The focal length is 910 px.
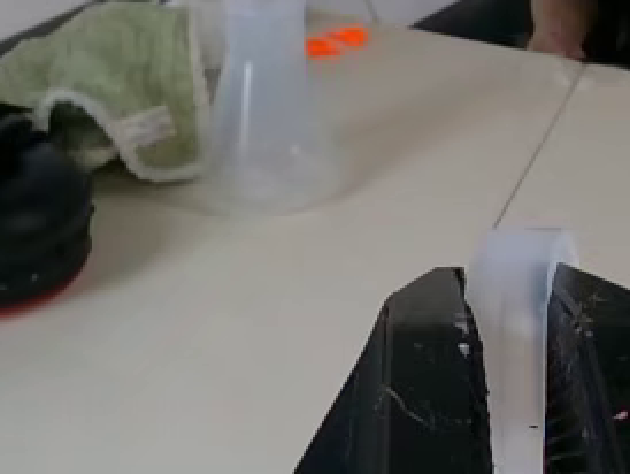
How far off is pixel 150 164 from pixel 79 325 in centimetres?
13.3

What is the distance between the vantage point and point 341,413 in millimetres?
76

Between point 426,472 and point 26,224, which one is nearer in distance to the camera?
point 426,472

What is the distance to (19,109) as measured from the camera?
1.655 ft

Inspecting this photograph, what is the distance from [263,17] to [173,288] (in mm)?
164

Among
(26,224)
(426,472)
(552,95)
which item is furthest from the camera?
(552,95)

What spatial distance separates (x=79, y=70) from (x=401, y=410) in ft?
1.836

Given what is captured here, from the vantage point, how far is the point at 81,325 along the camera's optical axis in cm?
46.9

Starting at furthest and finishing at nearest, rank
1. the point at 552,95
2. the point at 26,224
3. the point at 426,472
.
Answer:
the point at 552,95 → the point at 26,224 → the point at 426,472

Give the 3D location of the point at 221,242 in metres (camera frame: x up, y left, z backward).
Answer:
(-0.004, 0.053, -0.533)

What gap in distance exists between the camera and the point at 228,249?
0.526 meters

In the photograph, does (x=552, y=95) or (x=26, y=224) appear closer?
(x=26, y=224)

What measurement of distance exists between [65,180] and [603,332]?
0.450m

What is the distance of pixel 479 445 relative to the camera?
67 millimetres

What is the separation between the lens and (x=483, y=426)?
69 mm

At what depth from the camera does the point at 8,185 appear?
47.8cm

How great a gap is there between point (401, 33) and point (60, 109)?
376 millimetres

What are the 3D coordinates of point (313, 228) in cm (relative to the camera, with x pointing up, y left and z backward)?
(0.4, 0.0, -54.7)

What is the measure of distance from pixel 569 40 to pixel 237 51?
2.195 ft

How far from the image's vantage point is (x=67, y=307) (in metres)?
0.481

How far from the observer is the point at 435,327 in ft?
0.263

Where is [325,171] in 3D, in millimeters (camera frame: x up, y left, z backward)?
(41, -7, -582)
